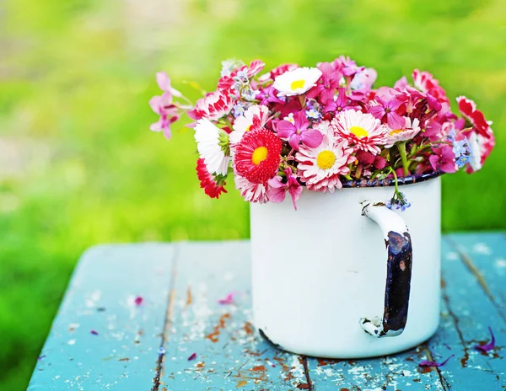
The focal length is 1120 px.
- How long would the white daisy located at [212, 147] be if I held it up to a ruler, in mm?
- 28 mm
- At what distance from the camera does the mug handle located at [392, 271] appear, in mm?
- 499 mm
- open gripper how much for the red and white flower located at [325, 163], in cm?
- 2.6 cm
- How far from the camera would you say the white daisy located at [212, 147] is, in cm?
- 51.6 cm
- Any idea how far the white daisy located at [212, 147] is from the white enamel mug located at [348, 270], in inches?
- 3.4 in
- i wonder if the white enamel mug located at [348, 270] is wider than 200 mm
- Nope
